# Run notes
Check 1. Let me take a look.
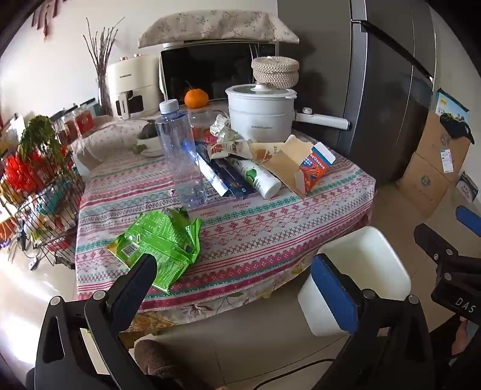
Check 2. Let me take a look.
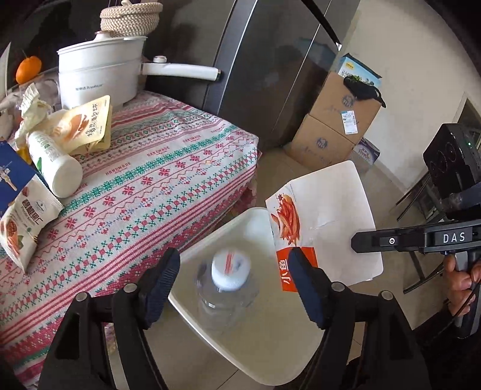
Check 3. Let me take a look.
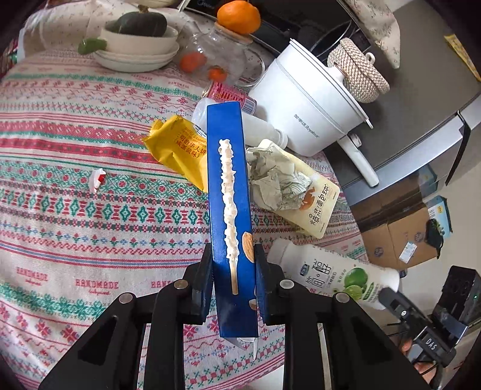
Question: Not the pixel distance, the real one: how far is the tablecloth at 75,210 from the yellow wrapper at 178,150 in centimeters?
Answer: It's about 12.3 cm.

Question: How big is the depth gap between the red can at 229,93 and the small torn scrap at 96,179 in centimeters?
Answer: Around 11.1 cm, I think.

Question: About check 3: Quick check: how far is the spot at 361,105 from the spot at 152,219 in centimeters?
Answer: About 72.2 cm.

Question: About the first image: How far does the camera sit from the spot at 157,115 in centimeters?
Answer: Its depth is about 68.0 cm.

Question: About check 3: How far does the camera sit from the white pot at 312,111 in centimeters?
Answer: 27.4 cm.

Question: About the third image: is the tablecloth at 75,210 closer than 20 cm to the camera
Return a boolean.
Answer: true

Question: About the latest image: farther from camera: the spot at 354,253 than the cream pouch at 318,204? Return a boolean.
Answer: true

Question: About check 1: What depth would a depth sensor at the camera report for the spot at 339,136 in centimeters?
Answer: About 63.3 cm.

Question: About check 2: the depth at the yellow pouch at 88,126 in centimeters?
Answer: Estimated at 20.4 cm.

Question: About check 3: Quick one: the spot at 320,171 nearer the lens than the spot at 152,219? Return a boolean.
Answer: false

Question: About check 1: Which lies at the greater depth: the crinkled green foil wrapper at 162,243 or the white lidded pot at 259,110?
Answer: The white lidded pot is farther.

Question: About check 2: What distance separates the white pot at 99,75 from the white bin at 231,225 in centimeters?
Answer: About 39.9 cm.

